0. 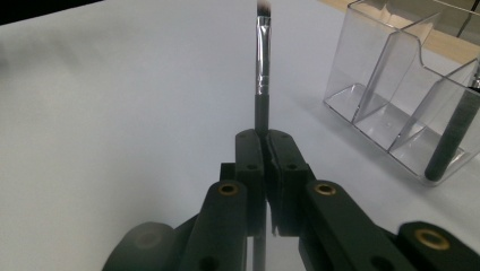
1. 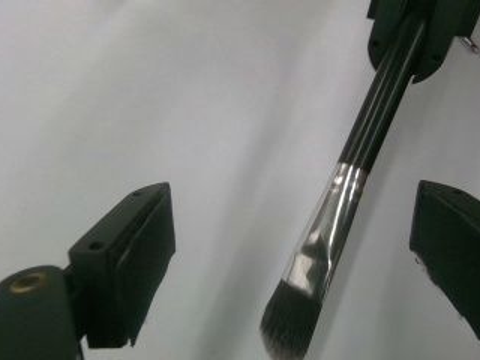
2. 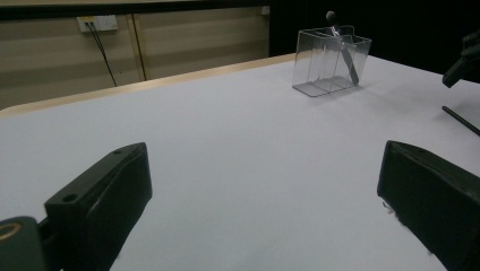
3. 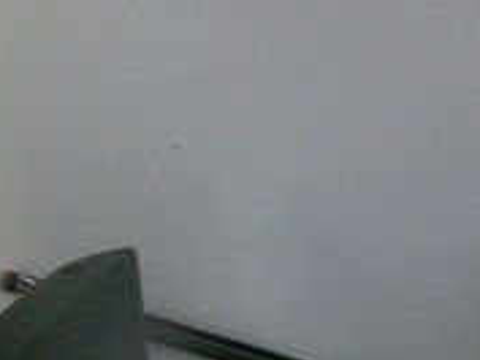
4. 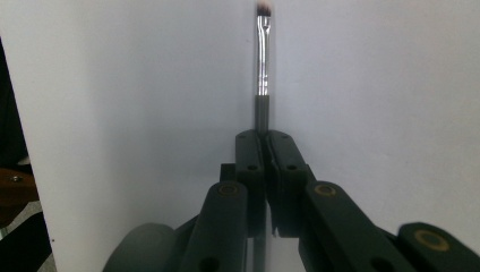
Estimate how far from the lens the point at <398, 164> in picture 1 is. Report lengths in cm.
Its depth is about 18.2 cm.

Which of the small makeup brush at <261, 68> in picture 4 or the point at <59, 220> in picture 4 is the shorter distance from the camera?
I'd say the small makeup brush at <261, 68> in picture 4.

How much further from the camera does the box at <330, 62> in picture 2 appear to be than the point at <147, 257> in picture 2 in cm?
Just about 21.7 cm.

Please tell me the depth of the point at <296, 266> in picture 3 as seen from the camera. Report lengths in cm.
14.2 cm.

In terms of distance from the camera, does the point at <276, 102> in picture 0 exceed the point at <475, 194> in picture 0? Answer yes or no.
yes

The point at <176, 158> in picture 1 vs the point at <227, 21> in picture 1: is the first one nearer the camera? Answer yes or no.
yes

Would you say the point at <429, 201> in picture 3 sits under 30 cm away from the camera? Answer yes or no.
yes

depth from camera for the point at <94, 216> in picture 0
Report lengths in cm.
19.6 cm or so.

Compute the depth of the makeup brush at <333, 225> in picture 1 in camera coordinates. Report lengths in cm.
The depth is 10.6 cm.

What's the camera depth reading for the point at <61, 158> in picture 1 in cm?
Maybe 19.1 cm.

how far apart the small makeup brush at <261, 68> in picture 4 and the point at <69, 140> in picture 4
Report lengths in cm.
Around 9.4 cm.

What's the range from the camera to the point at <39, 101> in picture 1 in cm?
Looks like 20.7 cm.

